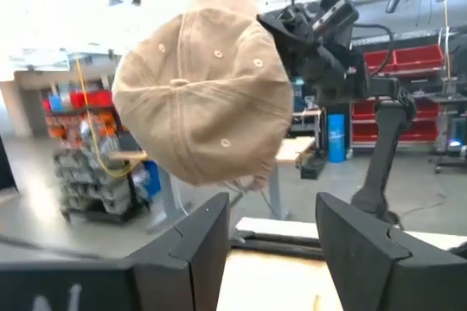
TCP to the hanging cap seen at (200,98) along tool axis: 0.197m
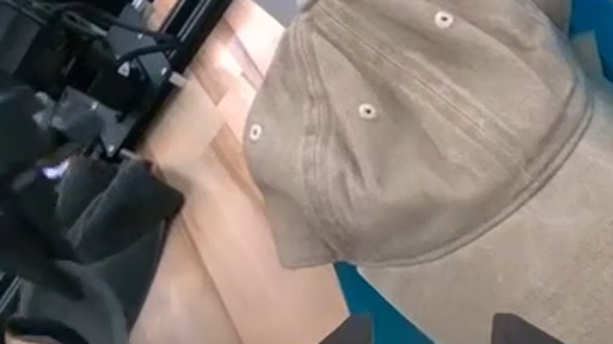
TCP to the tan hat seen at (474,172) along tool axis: 0.132m
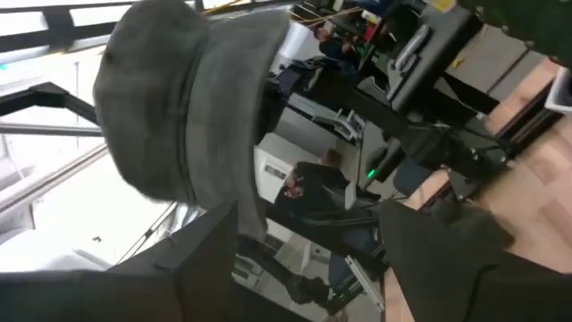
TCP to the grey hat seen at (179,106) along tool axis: 0.136m
